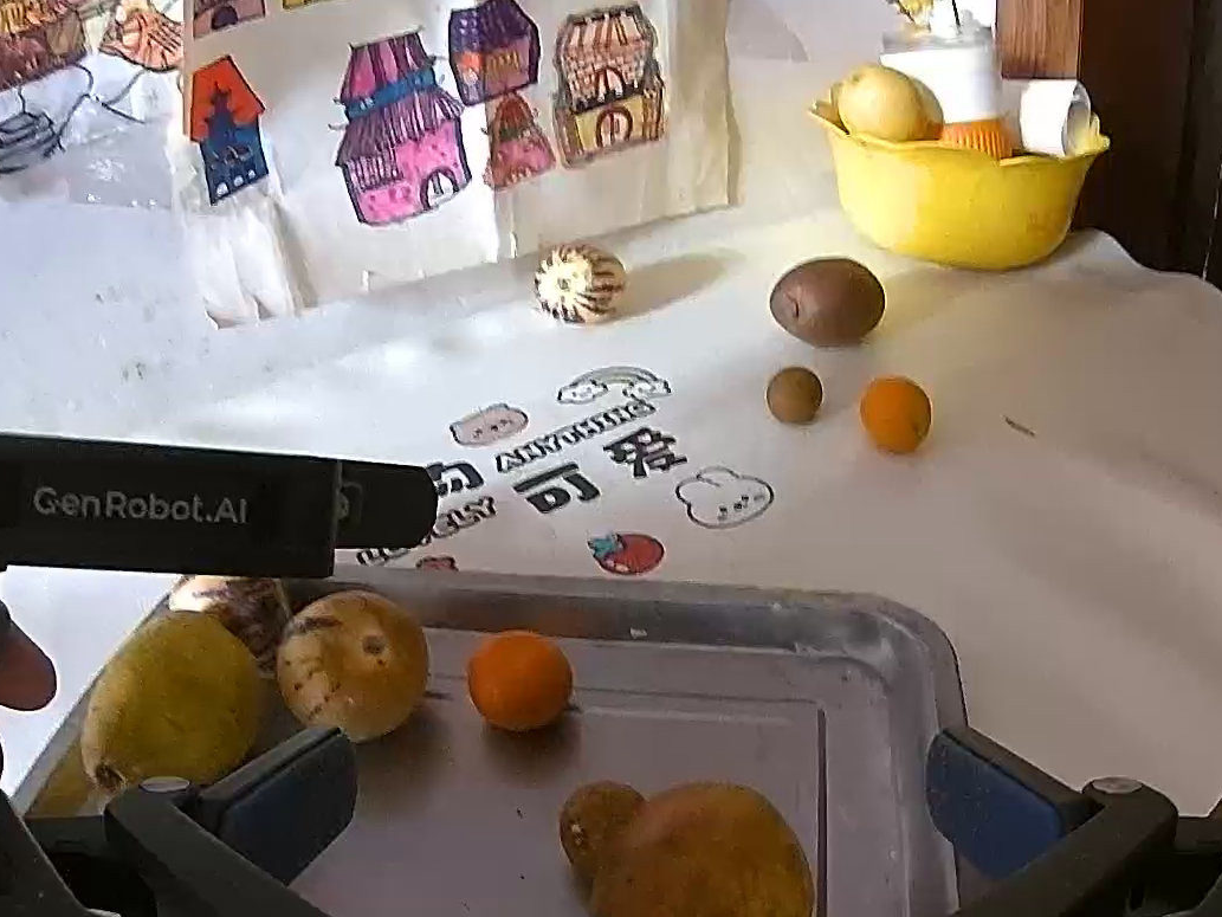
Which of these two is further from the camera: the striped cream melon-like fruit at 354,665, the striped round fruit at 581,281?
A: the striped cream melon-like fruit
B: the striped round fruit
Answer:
B
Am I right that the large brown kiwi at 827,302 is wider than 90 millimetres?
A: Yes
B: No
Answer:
B
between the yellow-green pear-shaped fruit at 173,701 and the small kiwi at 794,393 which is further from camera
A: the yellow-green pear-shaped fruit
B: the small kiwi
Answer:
B
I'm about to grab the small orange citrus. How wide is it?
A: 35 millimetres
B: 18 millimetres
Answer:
A
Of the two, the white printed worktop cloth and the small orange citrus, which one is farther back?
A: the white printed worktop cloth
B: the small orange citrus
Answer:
A
